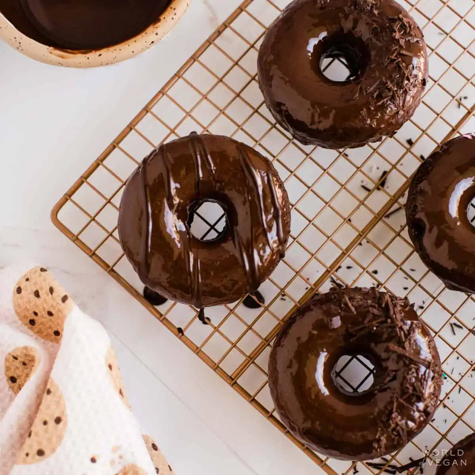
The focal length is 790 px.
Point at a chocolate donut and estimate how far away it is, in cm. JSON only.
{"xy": [340, 406], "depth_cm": 36.3}
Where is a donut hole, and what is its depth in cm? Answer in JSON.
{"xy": [342, 57], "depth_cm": 40.4}
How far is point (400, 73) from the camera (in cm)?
36.6
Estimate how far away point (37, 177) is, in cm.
41.6
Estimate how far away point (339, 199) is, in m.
0.416
